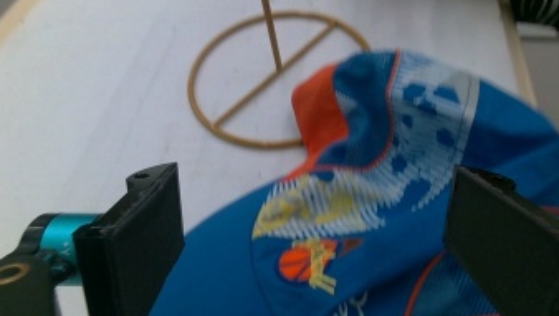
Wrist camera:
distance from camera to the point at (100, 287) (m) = 0.067
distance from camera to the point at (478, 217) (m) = 0.088
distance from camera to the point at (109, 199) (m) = 0.265
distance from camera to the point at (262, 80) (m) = 0.311
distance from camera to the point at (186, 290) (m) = 0.206
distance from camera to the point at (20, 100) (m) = 0.340
